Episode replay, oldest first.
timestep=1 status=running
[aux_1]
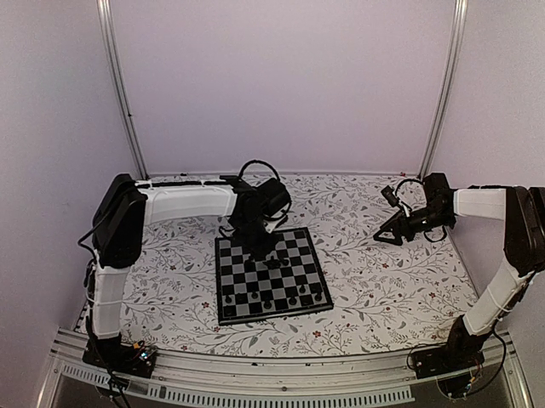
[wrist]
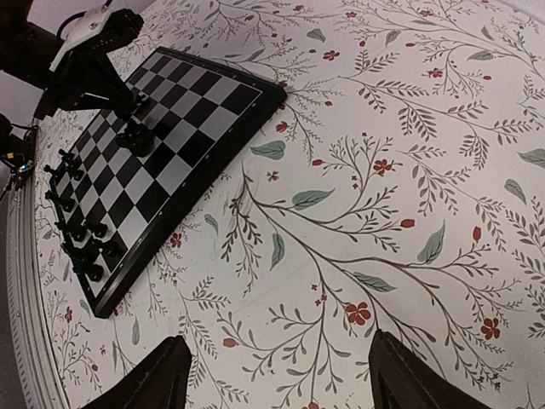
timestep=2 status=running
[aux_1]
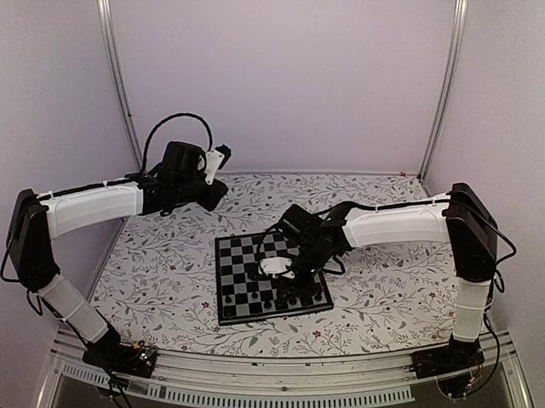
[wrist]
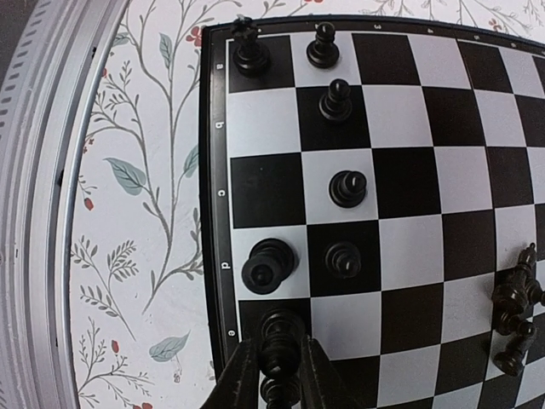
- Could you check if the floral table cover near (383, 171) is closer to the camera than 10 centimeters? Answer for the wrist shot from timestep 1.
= no
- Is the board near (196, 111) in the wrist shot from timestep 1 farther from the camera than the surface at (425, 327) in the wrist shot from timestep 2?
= yes
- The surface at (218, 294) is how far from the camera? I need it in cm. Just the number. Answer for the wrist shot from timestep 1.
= 21.2
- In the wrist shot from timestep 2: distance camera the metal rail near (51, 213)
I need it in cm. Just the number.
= 15.2
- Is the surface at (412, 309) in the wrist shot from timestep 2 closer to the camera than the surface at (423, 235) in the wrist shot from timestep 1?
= yes
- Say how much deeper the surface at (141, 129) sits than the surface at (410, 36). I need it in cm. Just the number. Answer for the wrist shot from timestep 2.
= 2.5
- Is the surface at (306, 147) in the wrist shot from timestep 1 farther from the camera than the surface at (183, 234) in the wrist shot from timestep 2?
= yes
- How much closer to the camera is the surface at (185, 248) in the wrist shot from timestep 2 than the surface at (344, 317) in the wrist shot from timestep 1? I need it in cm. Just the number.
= 3.1
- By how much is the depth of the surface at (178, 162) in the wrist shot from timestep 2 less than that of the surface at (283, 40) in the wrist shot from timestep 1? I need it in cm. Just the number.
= 16.0
